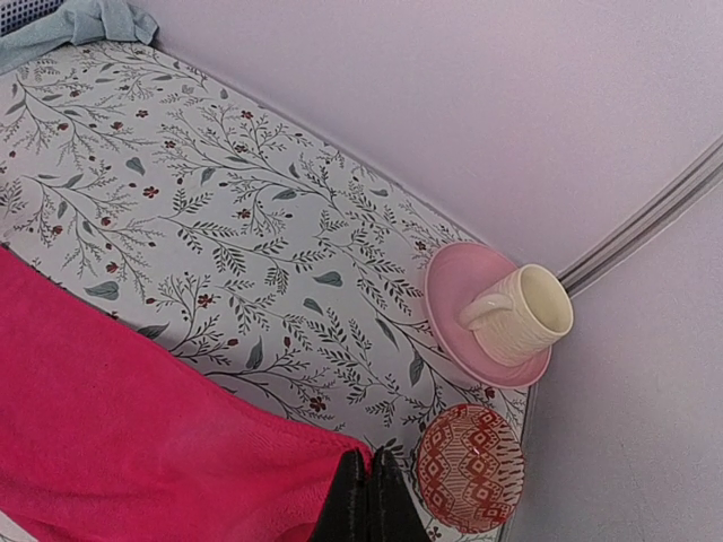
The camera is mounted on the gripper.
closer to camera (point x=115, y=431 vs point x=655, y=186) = Point x=115, y=431.
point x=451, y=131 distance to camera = 48 centimetres.
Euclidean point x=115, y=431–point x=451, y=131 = 49 centimetres.
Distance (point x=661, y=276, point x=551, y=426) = 23 centimetres.
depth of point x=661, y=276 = 38 centimetres.
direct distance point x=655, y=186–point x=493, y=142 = 23 centimetres.
